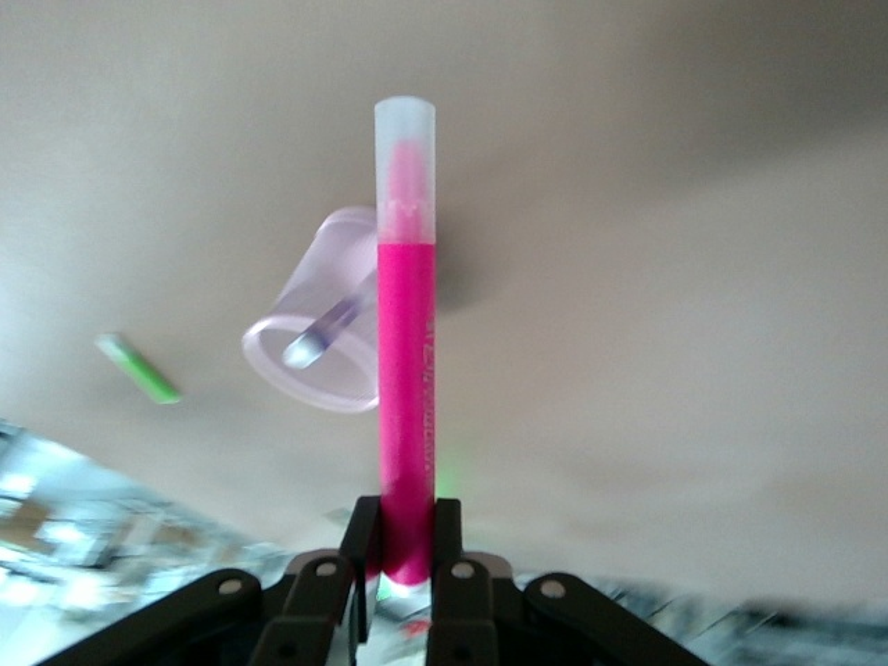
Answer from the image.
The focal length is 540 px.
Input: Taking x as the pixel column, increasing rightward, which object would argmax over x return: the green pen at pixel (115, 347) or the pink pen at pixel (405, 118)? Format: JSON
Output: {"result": "the pink pen"}
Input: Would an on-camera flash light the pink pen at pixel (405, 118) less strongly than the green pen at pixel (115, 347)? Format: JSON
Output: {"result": "no"}
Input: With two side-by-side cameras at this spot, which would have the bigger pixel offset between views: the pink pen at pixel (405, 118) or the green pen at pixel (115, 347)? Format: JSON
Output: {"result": "the pink pen"}
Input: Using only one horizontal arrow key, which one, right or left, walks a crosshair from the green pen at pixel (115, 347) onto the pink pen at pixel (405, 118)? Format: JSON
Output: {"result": "right"}
